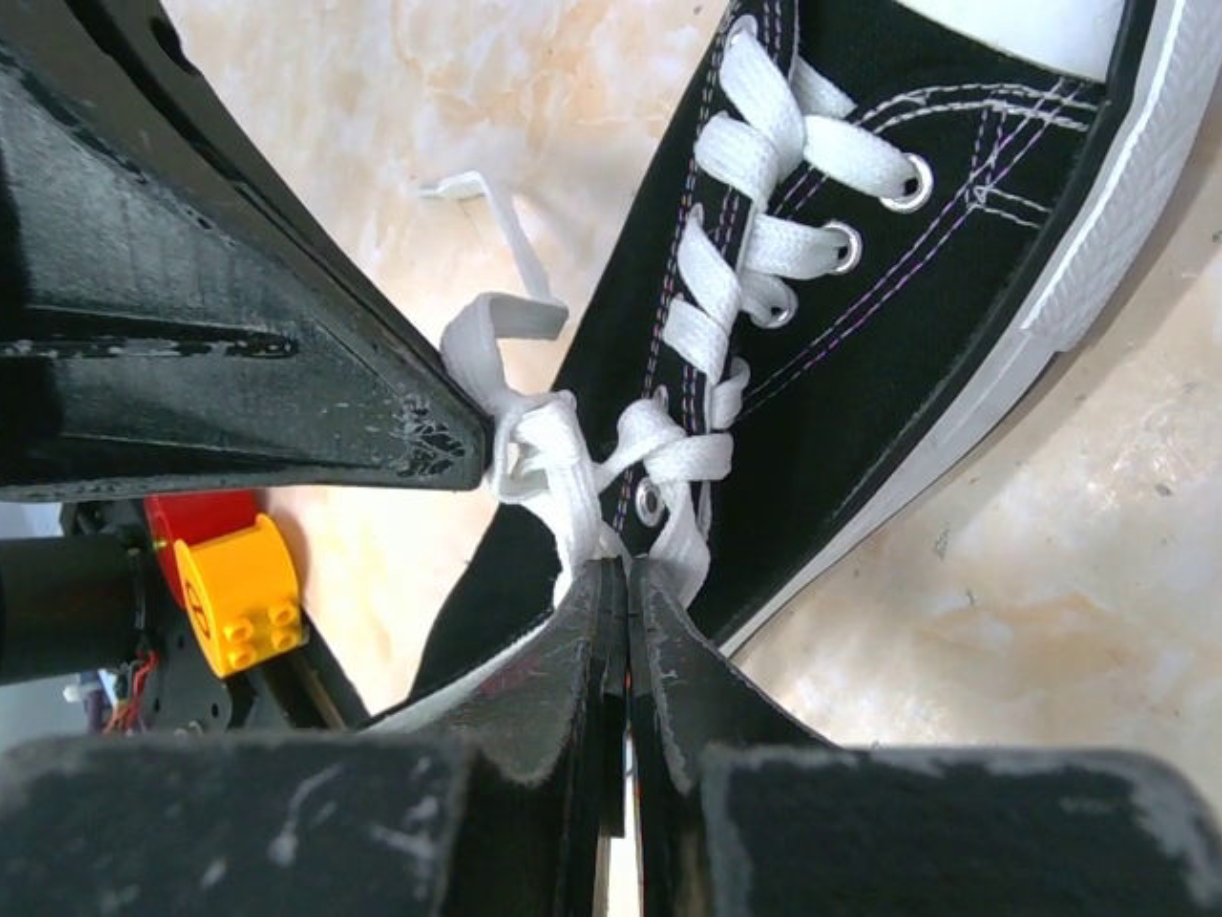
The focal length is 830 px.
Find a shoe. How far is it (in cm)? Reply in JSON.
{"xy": [913, 170], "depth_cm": 13.5}
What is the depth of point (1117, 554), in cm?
14.8
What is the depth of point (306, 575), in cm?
31.6
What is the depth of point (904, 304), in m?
0.143
